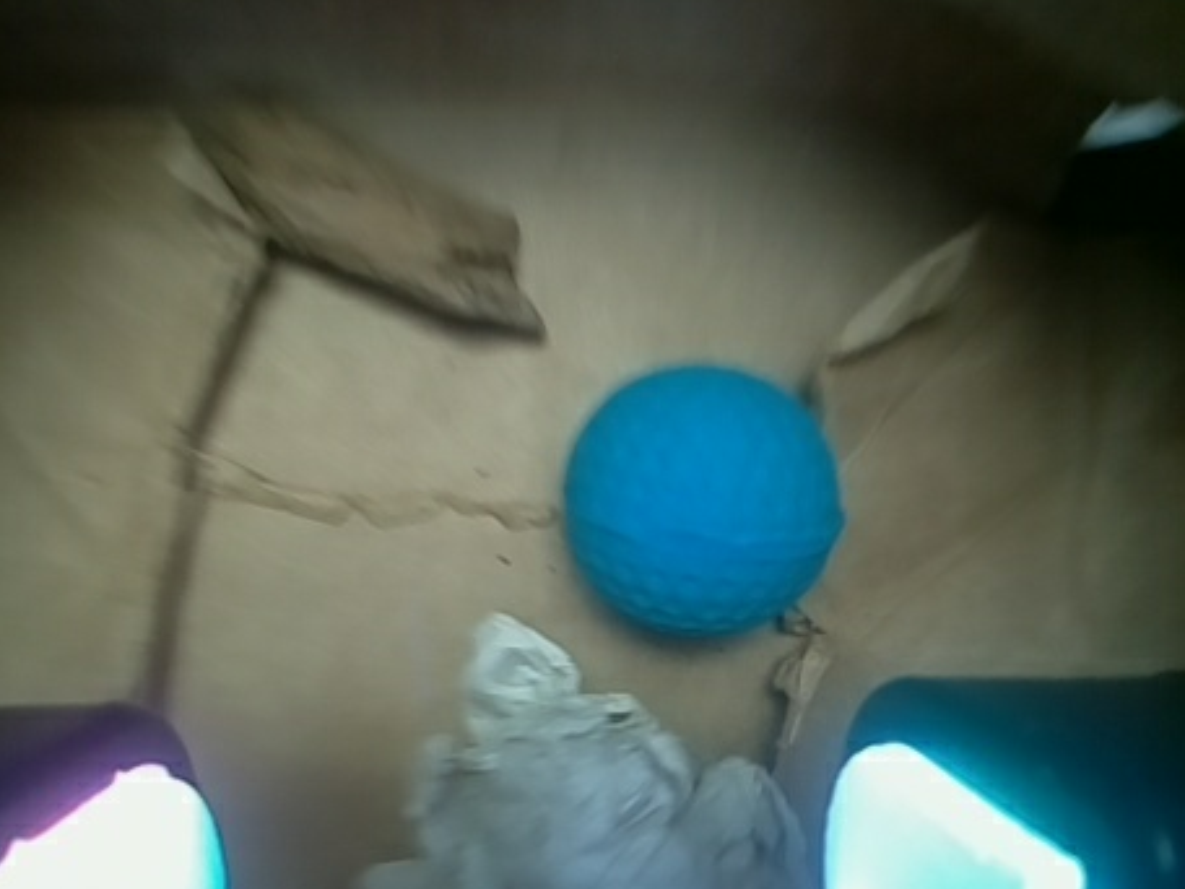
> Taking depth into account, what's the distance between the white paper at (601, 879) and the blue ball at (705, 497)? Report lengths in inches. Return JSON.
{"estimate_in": 1.9}
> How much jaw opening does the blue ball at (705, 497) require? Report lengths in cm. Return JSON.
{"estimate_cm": 3.7}
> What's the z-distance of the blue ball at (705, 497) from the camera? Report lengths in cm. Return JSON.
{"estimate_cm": 10.9}
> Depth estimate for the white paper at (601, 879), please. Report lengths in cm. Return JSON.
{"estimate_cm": 9.8}
